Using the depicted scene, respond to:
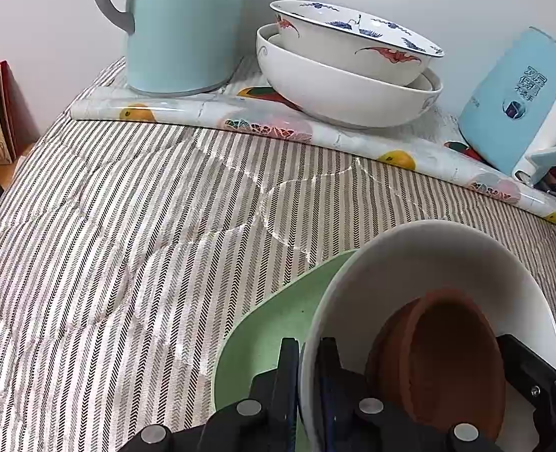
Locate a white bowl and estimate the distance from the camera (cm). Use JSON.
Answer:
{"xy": [437, 261], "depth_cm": 12.0}

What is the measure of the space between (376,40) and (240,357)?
23.2 centimetres

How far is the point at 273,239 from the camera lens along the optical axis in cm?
21.2

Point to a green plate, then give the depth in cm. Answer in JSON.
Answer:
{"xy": [271, 336], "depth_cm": 13.8}

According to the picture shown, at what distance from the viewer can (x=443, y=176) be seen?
271mm

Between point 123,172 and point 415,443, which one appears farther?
point 123,172

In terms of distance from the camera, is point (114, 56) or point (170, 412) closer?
point (170, 412)

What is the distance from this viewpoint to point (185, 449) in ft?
0.200

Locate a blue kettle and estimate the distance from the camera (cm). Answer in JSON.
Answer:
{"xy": [541, 104], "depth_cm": 23.2}

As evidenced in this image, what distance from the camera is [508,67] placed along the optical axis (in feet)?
0.843

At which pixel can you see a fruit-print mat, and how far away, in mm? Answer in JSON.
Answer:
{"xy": [261, 116], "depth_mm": 259}

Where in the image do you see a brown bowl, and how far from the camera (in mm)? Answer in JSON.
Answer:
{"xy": [446, 361], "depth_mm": 111}

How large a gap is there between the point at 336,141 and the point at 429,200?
102mm

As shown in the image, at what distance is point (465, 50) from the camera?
1.078 feet

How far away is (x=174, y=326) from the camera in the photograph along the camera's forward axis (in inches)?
6.61

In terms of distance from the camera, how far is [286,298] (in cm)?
14.7

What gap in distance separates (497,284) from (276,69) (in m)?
0.229

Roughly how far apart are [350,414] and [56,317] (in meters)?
0.187

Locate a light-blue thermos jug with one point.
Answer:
(182,6)

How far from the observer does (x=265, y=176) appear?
246 millimetres

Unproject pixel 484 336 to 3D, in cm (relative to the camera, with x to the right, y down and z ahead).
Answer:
(8.9, 4.6, 10.5)

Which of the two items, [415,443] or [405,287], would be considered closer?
[415,443]

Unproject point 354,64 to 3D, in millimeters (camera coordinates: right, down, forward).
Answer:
(58, -135, 224)
